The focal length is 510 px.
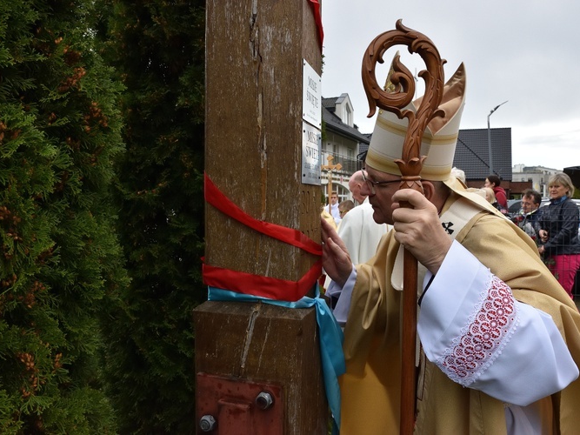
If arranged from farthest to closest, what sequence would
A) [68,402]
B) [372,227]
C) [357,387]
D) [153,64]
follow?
[372,227] → [153,64] → [357,387] → [68,402]

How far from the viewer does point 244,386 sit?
5.35 ft

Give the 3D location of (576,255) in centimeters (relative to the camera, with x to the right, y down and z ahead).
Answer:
(394, 52, 695)

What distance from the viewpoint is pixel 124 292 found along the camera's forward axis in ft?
9.83

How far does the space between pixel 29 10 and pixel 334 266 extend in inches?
57.3

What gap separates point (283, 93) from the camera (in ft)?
5.15

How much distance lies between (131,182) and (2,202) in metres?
1.62

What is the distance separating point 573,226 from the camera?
22.5ft

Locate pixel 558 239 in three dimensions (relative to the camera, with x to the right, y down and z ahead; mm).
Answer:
(3658, 302, 6892)

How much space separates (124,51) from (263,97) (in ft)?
6.01

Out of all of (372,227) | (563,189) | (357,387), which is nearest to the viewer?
(357,387)

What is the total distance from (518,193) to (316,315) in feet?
168

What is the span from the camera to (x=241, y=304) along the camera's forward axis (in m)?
1.70

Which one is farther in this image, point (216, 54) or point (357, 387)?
point (357, 387)

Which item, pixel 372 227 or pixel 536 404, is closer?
pixel 536 404

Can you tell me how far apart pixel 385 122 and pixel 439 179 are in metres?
0.33

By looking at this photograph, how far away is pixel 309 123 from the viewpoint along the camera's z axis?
166 cm

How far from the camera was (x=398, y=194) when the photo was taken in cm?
164

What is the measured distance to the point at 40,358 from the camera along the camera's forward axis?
5.09ft

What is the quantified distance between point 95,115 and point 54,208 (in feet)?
1.19

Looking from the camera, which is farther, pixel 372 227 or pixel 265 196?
pixel 372 227

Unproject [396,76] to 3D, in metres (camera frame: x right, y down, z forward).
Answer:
(0.35, -0.46, 1.66)

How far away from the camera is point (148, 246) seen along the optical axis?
118 inches
